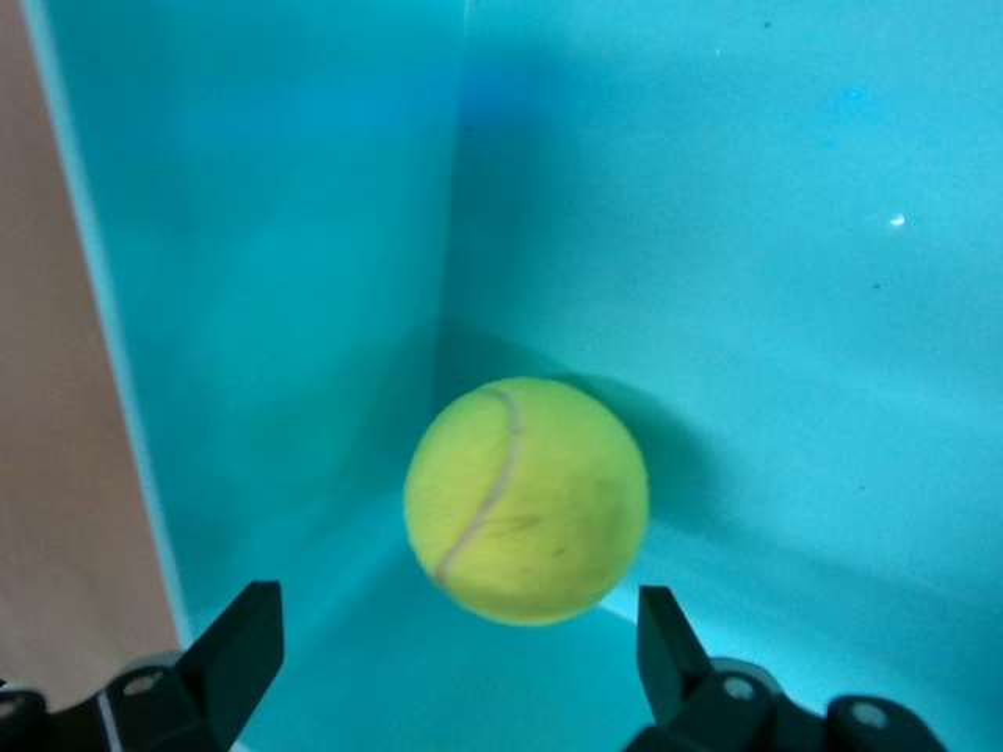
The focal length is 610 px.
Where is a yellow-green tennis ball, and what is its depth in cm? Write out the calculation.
Location: (527, 478)
Endpoints: (439, 587), (611, 415)
Size in the image = sqrt((611 - 439)^2 + (587 - 415)^2) = 243 px
Physical size ≈ 6.3 cm
Depth = focal length * physical size / size in the image = 610 * 6.3 / 243 = 15.8 cm
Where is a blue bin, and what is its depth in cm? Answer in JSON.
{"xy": [715, 212], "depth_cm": 14.4}
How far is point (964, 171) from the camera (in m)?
0.120
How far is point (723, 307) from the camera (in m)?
0.153
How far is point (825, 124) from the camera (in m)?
0.127
